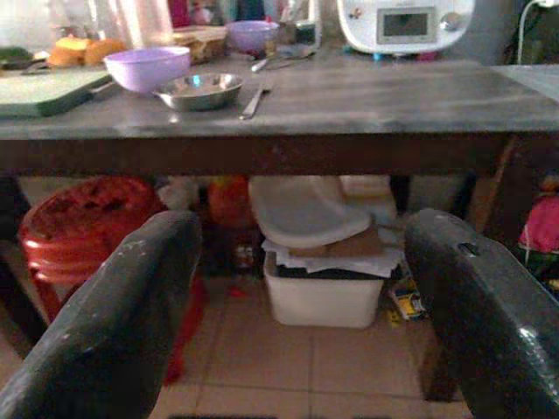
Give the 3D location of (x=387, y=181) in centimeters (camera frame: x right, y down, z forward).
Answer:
(32.3, -8.3, 105.2)

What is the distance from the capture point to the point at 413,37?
73.9 centimetres

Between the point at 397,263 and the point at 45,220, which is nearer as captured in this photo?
the point at 45,220

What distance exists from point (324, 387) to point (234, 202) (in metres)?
0.570

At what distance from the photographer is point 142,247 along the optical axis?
0.238 feet

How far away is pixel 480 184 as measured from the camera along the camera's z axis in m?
0.529

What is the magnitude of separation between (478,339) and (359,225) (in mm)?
904

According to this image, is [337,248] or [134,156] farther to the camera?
[337,248]

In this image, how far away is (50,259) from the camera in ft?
2.320

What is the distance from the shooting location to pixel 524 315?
0.191 feet

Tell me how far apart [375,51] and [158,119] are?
50.4 cm

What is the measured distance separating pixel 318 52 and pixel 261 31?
147 mm

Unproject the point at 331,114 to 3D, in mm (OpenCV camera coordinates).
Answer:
(69, -125, 466)

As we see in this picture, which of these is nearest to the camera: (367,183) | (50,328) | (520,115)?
(50,328)

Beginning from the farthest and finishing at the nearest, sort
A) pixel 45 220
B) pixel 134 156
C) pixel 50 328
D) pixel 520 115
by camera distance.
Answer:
pixel 45 220 > pixel 134 156 > pixel 520 115 > pixel 50 328

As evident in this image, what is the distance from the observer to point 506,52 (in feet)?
3.074

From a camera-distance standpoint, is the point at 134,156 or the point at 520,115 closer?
the point at 520,115

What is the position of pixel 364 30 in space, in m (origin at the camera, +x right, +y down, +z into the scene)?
(0.182, -0.384, 0.756)

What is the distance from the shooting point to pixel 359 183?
1.066m

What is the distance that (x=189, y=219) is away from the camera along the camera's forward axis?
0.303 feet

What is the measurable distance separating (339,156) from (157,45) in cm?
47.0

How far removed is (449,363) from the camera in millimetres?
75

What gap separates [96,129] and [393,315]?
91.6cm
